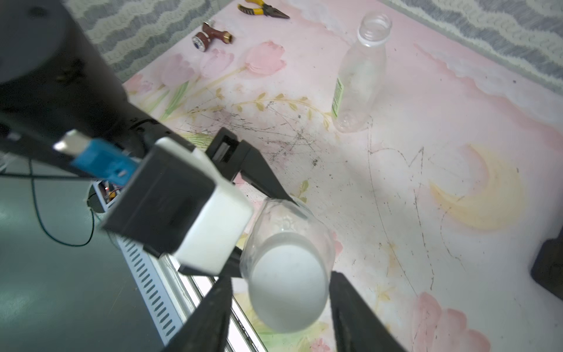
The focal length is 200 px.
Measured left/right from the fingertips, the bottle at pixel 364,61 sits 0.117 metres right.
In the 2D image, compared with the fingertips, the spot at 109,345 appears lower.
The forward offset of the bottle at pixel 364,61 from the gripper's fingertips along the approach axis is 0.247 metres.
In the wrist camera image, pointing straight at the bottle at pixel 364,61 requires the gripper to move up.
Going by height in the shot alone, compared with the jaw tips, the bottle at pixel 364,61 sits higher.
